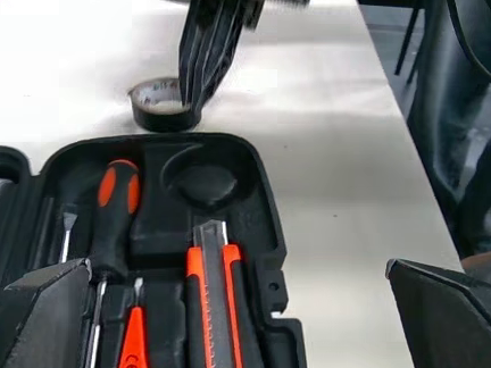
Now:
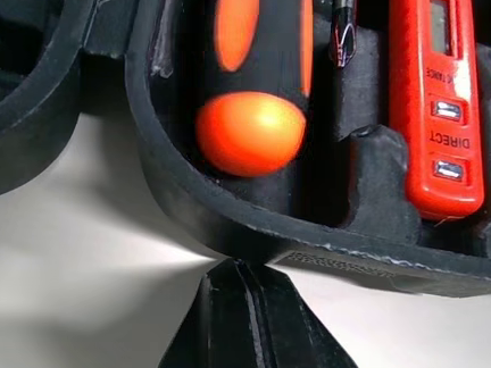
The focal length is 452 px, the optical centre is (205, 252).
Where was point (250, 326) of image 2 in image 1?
on the gripper
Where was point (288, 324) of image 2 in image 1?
on the gripper
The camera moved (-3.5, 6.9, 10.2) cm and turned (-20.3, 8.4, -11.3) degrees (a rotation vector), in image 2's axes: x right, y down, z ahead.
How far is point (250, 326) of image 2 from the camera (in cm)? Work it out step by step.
In image 1: it moves with the camera, so can't triangulate
Depth by eye ≈ 7.0 cm
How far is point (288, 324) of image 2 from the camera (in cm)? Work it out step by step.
In image 1: it moves with the camera, so can't triangulate
Depth by eye ≈ 7.2 cm
